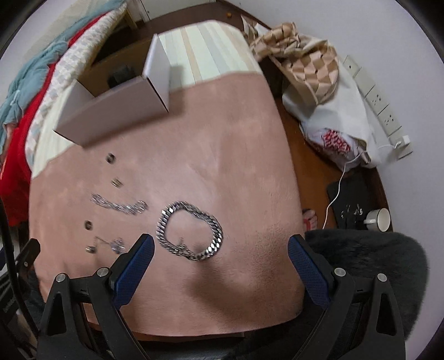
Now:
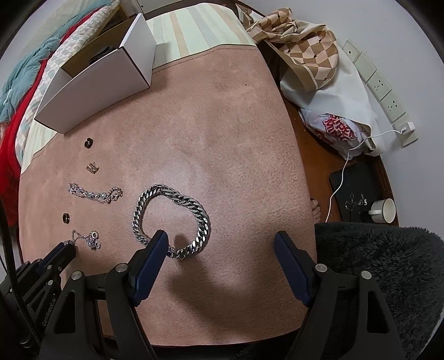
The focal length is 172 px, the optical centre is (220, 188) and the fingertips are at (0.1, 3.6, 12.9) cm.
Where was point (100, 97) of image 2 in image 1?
[122, 118]
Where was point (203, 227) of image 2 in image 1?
[217, 236]
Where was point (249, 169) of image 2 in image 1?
[254, 190]
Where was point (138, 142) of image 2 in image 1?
[160, 163]
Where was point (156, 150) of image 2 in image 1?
[177, 171]
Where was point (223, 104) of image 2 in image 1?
[233, 133]
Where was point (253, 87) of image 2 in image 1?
[259, 118]
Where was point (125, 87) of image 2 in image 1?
[146, 110]
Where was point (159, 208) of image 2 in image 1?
[181, 221]
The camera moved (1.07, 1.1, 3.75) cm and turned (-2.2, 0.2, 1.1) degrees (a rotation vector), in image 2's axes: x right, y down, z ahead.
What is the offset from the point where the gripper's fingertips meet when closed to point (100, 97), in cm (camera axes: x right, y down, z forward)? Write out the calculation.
Same point in image 1: (122, 118)
Lens distortion: too large to triangulate
Estimated depth ≈ 15.2 cm
Right of the camera ≈ -15.0 cm
Down from the camera ≈ -11.3 cm
Offset = (right, down, depth) − fingertips = (-15.0, -11.3, 15.2) − (0.1, 3.6, 12.9) = (-15.1, -14.9, 2.3) cm
Between the fingers? no
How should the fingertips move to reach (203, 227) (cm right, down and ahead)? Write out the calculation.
Same point in image 1: (217, 236)
Lens distortion: small
Without the rotation = (217, 236) rotated by (2.2, -0.2, -1.1) degrees = (217, 229)
Parallax in x = 217 − 203 = 14 px
Pixels from centre = 217 − 220 = -3 px
Depth = (focal length × move right − pixels from centre × move ahead) ÷ parallax = (172 × 1.07 − (-3) × 3.75) ÷ 14 = (184.04 − (-11.25)) ÷ 14 = 195.29 ÷ 14 = 13.9 cm
Right of the camera ≈ -1.5 cm
Down from the camera ≈ 3.3 cm
Offset = (right, down, depth) − fingertips = (-1.5, 3.3, 13.9) − (0.1, 3.6, 12.9) = (-1.6, -0.3, 1.0) cm
Between the fingers? maybe
